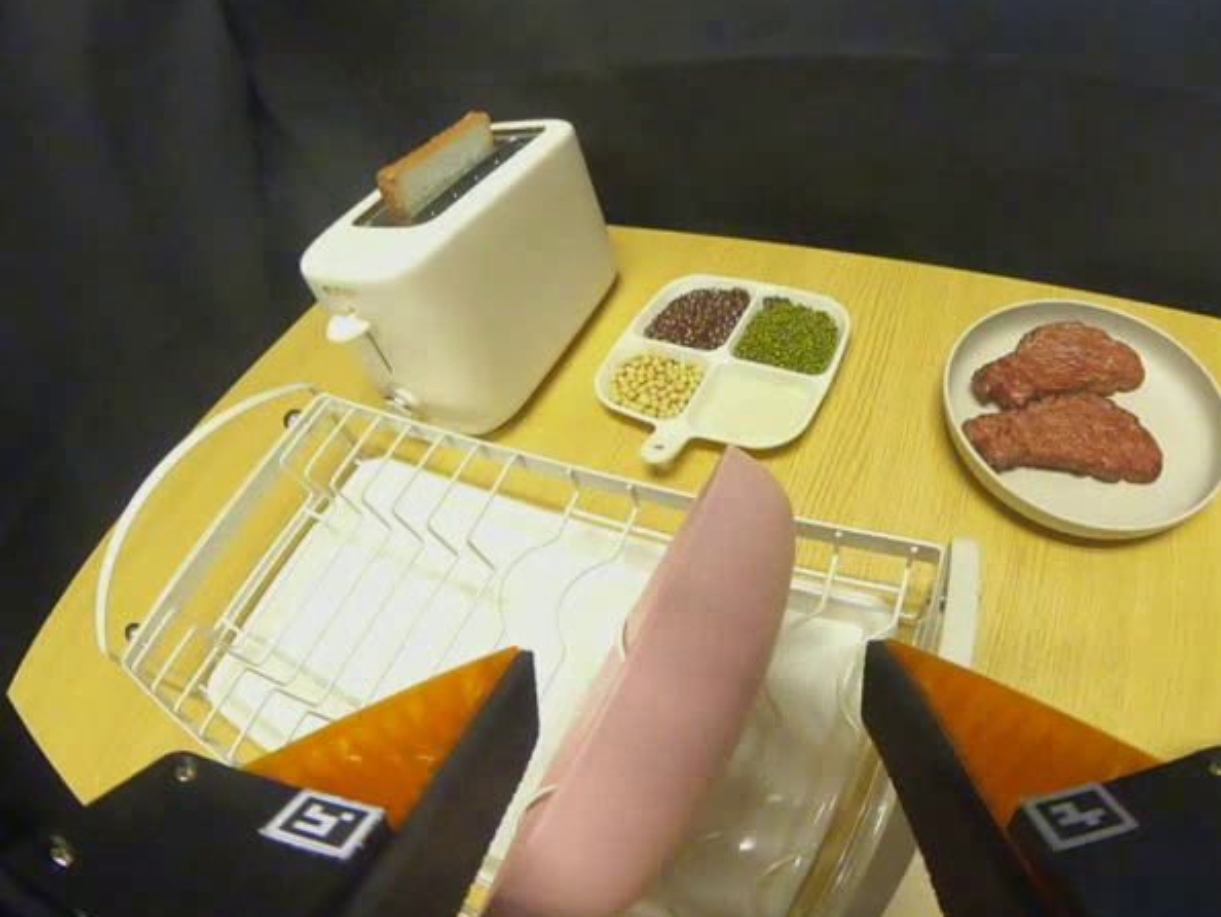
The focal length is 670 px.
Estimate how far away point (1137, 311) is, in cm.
46.3
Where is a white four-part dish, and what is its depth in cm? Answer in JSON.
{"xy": [749, 412], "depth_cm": 42.4}
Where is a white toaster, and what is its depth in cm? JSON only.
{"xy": [465, 274], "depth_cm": 38.3}
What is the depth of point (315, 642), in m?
0.326
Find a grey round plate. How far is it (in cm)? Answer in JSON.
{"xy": [1185, 459], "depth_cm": 34.4}
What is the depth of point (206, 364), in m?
0.746
